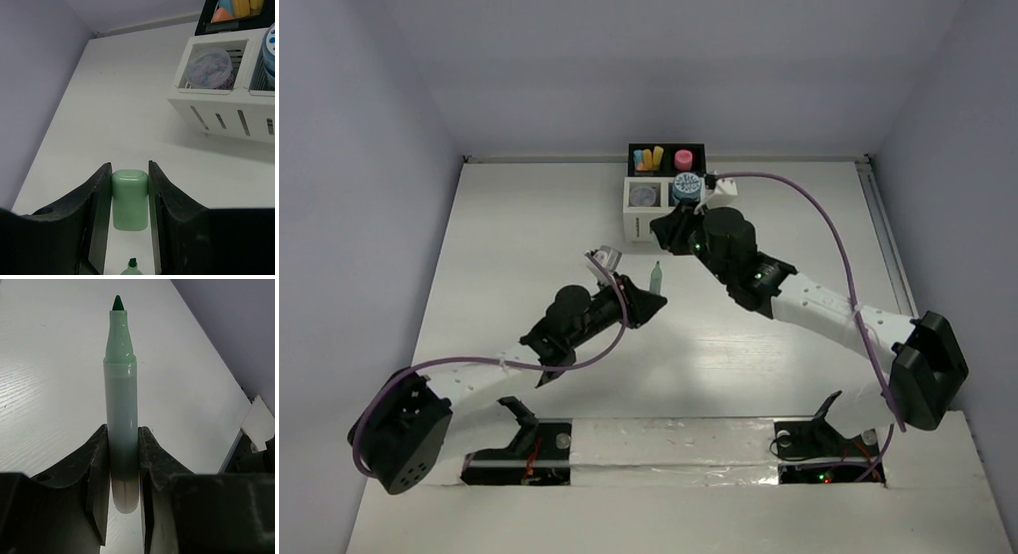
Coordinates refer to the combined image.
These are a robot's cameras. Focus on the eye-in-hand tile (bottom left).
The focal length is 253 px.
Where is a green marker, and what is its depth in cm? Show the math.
Pixel: (120, 373)
Edge pixels: (106, 405), (137, 404)
Size in pixels = √((137 - 106)² + (405 - 404)²) = 31 px
Real size ≈ 1.3 cm
Depth = focal length × real size / size in pixels = 253 × 1.3 / 31 = 10.6 cm
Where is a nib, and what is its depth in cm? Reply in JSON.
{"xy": [118, 304], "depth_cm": 10.2}
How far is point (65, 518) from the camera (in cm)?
5.0
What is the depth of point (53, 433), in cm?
28.7
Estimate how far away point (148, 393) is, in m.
0.417
